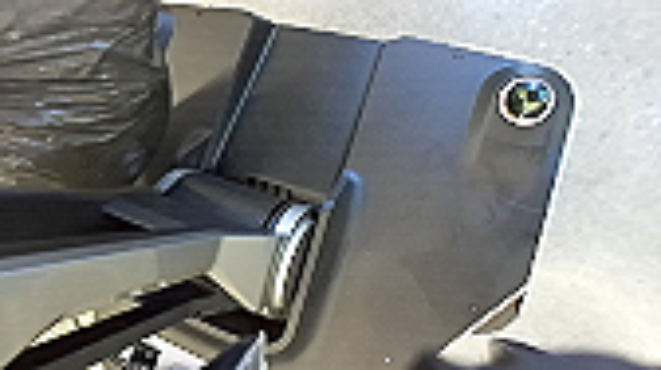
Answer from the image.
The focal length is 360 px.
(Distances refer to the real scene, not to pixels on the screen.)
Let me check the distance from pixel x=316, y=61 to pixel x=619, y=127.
21.2 inches
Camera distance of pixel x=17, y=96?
10.0 inches
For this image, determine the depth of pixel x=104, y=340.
8.5 inches
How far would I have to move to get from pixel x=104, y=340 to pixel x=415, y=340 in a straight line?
11.2 inches
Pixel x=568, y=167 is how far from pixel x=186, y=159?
25.0 inches
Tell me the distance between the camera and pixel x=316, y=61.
19.6 inches
